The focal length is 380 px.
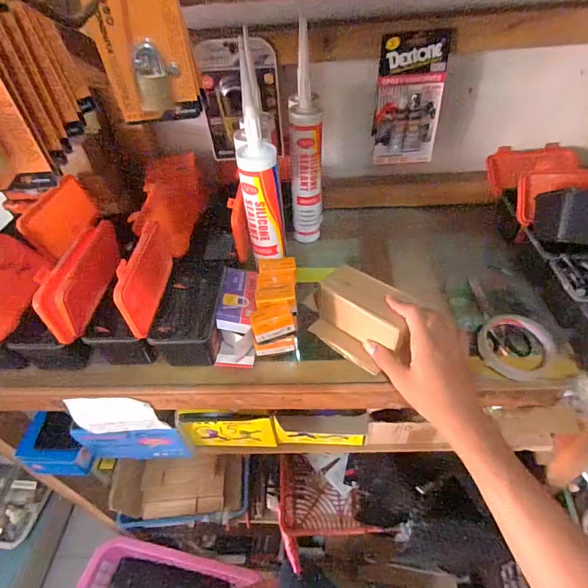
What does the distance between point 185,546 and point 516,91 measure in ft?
4.782

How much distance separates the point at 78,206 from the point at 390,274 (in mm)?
552

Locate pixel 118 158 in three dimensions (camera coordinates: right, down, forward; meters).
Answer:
(-0.292, -0.226, 0.626)

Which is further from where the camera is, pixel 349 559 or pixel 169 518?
pixel 349 559

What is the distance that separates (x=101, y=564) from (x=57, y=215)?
77.9 cm

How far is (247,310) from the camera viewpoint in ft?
1.607

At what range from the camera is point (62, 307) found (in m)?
0.411

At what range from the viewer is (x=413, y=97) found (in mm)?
556

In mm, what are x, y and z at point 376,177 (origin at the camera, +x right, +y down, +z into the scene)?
(153, -216, 696)

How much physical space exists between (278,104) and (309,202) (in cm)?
15.9

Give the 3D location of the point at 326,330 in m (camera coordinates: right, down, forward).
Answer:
(0.044, 0.050, 0.511)

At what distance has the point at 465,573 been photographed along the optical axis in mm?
1125

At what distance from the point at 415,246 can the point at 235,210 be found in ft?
1.180

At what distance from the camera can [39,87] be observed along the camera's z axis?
24.4 centimetres

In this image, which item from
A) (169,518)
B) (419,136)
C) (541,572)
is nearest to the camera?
(541,572)

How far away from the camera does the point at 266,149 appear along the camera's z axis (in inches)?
17.24

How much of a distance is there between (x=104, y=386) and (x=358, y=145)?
564 mm

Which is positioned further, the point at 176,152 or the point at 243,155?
the point at 176,152

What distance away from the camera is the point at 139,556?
88.1cm

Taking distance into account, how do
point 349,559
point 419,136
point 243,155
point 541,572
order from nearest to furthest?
point 541,572 → point 243,155 → point 419,136 → point 349,559

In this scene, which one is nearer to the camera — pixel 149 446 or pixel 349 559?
pixel 149 446

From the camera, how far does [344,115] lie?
64.2 cm

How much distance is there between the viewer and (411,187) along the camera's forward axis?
67.7 centimetres
